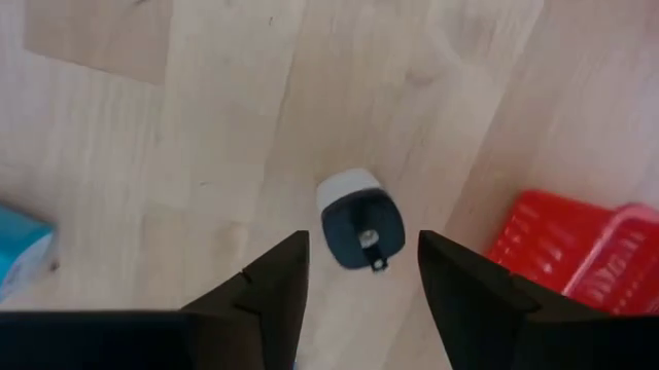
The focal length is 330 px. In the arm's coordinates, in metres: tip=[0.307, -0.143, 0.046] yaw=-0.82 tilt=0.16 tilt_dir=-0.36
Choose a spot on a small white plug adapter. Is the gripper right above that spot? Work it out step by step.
Small white plug adapter: pixel (355, 222)
Spot straight below the gripper: (360, 235)
Gap right in the image ≈ -0.002 m
Gap up in the image ≈ 0.004 m
Image right, in the arm's axes = (cos(yaw), sin(yaw)) = (cos(-0.82), sin(-0.82)) = (0.682, -0.731)
Image up, in the arm's axes = (-sin(yaw), cos(yaw)) = (0.731, 0.682)
Move = gap right × image right + gap up × image up = -0.002 × (0.682, -0.731) + 0.004 × (0.731, 0.682) = (0.002, 0.004) m
New position = tip + move = (0.307, -0.143) + (0.002, 0.004) = (0.309, -0.139) m
Length of the move = √(0.002² + 0.004²) = 0.004 m
Lined up (within 0.02 m)? 0.004 < 0.02, so yes
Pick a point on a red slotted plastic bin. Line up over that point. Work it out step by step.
Red slotted plastic bin: pixel (577, 256)
Spot straight below the gripper: (360, 235)
Gap right in the image ≈ 0.075 m
Gap up in the image ≈ -0.007 m
Image right, in the arm's axes = (cos(yaw), sin(yaw)) = (cos(-0.82), sin(-0.82)) = (0.682, -0.731)
Image up, in the arm's axes = (-sin(yaw), cos(yaw)) = (0.731, 0.682)
Move = gap right × image right + gap up × image up = 0.075 × (0.682, -0.731) + (-0.007) × (0.731, 0.682) = (0.046, -0.060) m
New position = tip + move = (0.307, -0.143) + (0.046, -0.060) = (0.353, -0.203) m
Length of the move = √(0.046² + (-0.060)²) = 0.076 m
Lined up to begin with (within 0.02 m)? 0.076 ≥ 0.02, so no
